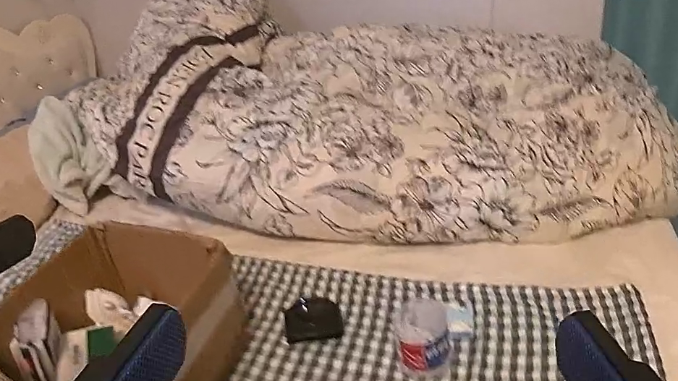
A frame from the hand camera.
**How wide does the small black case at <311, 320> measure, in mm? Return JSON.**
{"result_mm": 74}

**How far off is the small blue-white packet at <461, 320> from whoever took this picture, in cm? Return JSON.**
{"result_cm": 53.1}

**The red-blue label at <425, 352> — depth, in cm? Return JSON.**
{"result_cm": 44.8}

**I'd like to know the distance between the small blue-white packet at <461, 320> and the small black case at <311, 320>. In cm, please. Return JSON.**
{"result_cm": 18.7}

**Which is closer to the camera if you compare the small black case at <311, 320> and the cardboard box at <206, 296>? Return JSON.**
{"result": "cardboard box"}

